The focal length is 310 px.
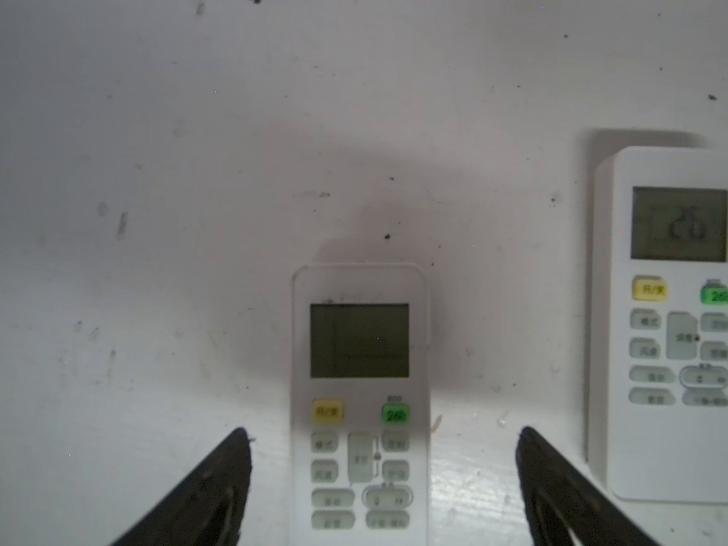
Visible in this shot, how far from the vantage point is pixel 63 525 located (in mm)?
140

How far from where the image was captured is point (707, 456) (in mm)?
112

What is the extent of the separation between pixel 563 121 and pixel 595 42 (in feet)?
0.12

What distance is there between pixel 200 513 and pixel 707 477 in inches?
6.89

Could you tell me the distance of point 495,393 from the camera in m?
0.13

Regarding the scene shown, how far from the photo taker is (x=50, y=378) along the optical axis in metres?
0.14

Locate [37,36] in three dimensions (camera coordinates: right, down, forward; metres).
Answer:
(-0.143, -0.097, 0.140)

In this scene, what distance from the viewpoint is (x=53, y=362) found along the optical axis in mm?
140

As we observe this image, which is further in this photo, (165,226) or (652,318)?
(165,226)

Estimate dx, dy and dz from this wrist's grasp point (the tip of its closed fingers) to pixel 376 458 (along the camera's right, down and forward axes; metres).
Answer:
(0.001, 0.017, 0.024)

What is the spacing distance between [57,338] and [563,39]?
250 millimetres

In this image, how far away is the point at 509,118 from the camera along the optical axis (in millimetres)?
128

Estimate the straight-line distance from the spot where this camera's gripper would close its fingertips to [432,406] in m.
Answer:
0.04

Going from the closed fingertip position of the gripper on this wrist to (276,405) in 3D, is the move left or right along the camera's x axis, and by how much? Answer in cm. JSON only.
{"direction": "left", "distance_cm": 4.2}

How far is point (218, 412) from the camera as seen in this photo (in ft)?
0.45

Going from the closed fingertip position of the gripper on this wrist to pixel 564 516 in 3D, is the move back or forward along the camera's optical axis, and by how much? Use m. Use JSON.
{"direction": "back", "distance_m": 0.026}

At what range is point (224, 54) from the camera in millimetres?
136

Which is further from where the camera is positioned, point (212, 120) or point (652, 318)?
point (212, 120)

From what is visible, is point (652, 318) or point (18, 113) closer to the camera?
point (652, 318)

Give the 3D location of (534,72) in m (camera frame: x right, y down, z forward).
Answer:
(0.074, -0.082, 0.127)

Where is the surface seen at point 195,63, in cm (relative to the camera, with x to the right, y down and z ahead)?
(-7.3, -8.6, 13.7)

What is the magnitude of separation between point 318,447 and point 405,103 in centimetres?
13.7

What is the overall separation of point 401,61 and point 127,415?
185 mm

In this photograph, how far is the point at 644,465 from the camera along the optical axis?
0.11m

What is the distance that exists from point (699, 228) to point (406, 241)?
11.4 centimetres
